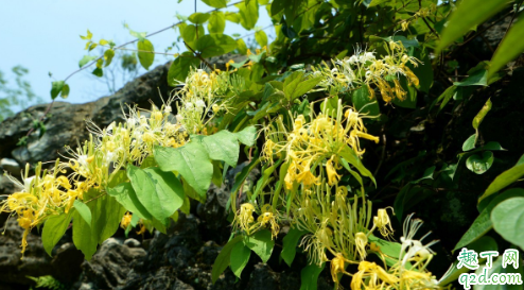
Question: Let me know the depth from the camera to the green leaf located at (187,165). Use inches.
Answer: about 32.3 inches

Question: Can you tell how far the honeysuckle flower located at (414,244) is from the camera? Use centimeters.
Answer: about 68.1 centimeters

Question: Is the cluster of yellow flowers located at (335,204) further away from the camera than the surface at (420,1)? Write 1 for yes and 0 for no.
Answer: 0

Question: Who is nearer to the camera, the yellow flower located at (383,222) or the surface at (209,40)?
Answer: the yellow flower located at (383,222)

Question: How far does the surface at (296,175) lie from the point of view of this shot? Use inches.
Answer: about 29.2 inches

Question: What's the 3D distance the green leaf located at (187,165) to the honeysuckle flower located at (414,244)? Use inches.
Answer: about 11.7 inches

